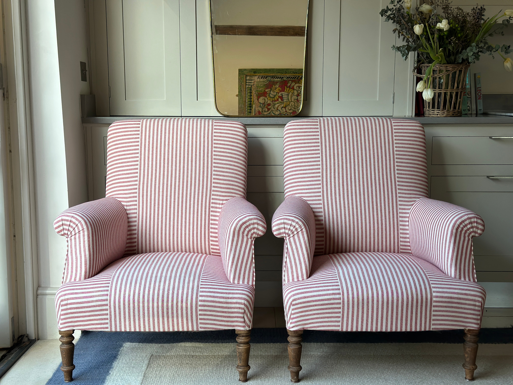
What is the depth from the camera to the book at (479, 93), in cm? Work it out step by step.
Edges: (477, 73), (480, 113)
True span across the line of sight ≈ 23.0 cm
Span in pixels = √((480 − 477)² + (113 − 73)²) = 40 px
Focal length ≈ 430 px
Distance = focal length × true span / span in pixels = 430 × 23.0 / 40 = 247.2 cm
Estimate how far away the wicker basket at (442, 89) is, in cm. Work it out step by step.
Edges: (413, 74), (466, 74)
True span across the line of sight ≈ 25.5 cm
Span in pixels = 466 − 413 = 53 px
Distance = focal length × true span / span in pixels = 430 × 25.5 / 53 = 206.9 cm
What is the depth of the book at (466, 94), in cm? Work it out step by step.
Edges: (467, 69), (467, 114)
True span across the line of sight ≈ 25.0 cm
Span in pixels = 114 − 69 = 45 px
Distance = focal length × true span / span in pixels = 430 × 25.0 / 45 = 238.9 cm
